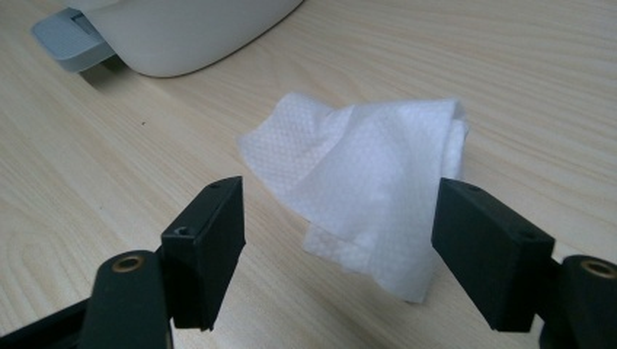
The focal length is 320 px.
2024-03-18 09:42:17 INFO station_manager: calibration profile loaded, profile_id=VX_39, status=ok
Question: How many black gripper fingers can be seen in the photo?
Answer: Two

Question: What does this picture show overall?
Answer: A folded, textured white tissue or wipe lies on a light wood-grain surface between two black gripper fingers, with part of a pale container with a grey tab at the top left.

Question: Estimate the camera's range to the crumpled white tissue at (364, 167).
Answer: It's roughly 14.6 cm from the lens.

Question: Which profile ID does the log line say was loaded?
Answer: VX_39

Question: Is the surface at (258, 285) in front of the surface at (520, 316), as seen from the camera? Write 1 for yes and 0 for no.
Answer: 0

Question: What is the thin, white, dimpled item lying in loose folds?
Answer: A tissue or wipe

